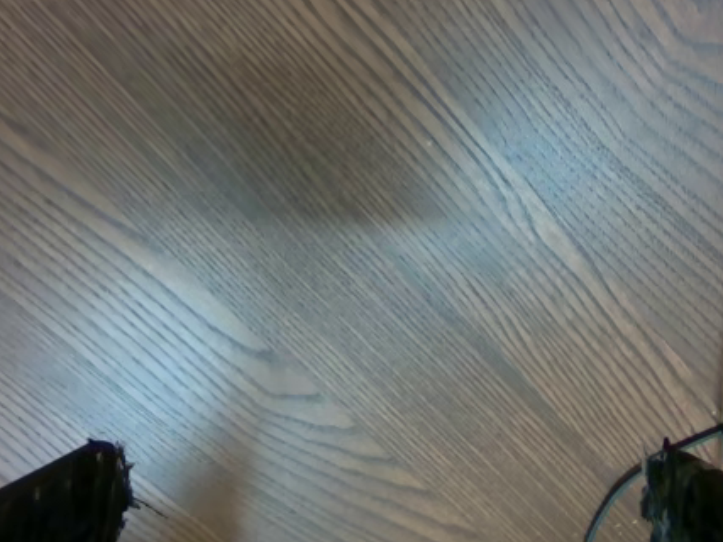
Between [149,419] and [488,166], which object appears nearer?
[488,166]

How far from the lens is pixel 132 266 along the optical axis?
0.30 m

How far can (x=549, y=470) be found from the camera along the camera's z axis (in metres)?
0.33

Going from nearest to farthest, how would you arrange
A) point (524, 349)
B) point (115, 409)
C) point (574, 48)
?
point (574, 48) → point (524, 349) → point (115, 409)

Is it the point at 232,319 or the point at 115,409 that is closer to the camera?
the point at 232,319

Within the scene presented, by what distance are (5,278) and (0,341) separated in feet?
0.13

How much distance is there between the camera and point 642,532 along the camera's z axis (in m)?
0.34

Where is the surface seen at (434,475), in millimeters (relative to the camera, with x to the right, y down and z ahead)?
(45, 125, 332)

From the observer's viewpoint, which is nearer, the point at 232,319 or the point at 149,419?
the point at 232,319

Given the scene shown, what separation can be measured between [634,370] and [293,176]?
217mm

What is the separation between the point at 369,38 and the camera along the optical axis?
0.846 feet

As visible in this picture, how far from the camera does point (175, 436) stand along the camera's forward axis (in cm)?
33.0

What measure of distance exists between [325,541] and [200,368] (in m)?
0.14

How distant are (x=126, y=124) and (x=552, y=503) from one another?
325 mm

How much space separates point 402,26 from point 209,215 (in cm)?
13.3

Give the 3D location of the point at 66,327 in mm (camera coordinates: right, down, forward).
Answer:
(-162, 31, 311)

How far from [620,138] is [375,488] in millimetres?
244

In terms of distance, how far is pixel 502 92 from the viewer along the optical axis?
26.2cm

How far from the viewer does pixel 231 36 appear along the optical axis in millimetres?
261

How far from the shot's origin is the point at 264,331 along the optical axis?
0.31m

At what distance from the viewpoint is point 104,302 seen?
1.002 ft

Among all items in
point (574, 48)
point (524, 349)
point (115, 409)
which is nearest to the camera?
point (574, 48)

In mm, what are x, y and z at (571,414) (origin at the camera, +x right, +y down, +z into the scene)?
(124, 84, 315)
